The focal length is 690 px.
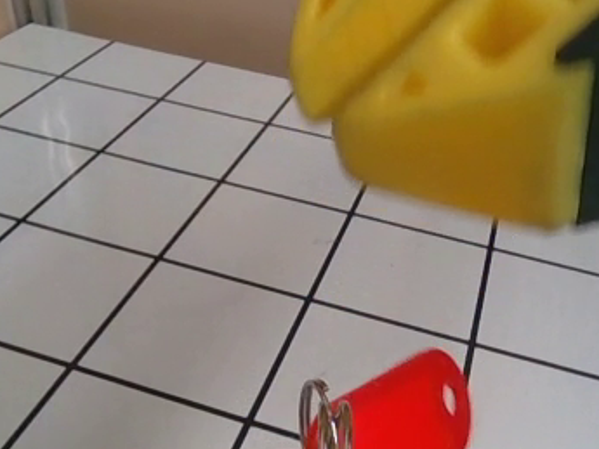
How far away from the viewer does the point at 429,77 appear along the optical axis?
102 millimetres

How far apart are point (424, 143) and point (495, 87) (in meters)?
0.014

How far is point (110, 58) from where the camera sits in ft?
2.228

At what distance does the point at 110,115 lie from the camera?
0.585m

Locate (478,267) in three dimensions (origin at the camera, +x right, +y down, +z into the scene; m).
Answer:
(0.118, 0.029, 0.452)

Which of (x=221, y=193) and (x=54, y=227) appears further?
(x=221, y=193)

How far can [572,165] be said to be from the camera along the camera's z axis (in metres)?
0.100

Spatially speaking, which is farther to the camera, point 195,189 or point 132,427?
point 195,189

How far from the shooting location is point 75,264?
1.397 feet

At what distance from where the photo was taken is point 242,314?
1.310 feet

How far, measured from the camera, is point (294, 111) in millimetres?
617

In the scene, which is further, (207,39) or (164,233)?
(207,39)

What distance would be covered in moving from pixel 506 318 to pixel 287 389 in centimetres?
14.7

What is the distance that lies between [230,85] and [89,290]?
300 mm

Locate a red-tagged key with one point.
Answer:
(396,430)

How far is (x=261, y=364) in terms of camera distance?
1.207 ft

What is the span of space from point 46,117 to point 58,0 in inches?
9.88

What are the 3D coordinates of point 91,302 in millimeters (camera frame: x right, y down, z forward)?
(-121, 46, 399)
